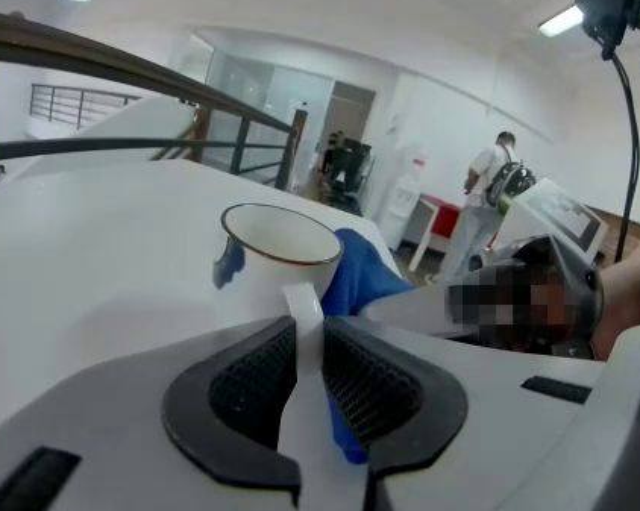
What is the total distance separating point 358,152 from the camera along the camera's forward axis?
352.0 centimetres

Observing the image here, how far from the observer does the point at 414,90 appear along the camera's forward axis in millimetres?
2336

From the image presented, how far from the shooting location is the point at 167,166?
48.8cm

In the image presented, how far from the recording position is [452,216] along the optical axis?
2163 mm

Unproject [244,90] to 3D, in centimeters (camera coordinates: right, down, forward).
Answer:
(-165.4, -360.0, 403.3)

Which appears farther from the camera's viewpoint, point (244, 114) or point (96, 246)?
point (244, 114)

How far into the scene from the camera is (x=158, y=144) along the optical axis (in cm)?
62.3

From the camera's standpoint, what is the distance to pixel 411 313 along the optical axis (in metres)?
0.133

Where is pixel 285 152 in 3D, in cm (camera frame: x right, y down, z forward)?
(-43.6, -132.2, 271.9)

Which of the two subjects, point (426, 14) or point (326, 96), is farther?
point (326, 96)

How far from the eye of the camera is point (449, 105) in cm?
238.0

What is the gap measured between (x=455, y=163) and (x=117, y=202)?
3436 mm

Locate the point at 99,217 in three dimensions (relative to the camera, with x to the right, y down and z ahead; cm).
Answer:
(-28.2, -3.4, 21.9)

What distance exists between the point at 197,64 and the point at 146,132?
3.022 meters

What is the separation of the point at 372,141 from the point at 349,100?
1075mm

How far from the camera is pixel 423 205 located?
2695mm

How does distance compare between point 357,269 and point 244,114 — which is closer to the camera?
point 357,269

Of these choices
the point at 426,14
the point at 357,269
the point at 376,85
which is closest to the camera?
the point at 357,269

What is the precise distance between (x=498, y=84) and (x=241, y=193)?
3.740 m

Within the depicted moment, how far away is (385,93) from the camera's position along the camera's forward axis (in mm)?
3793

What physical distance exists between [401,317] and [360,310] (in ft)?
0.089

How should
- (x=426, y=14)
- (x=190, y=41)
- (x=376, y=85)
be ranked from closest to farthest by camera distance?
1. (x=426, y=14)
2. (x=190, y=41)
3. (x=376, y=85)

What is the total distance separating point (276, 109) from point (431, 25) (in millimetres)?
3393
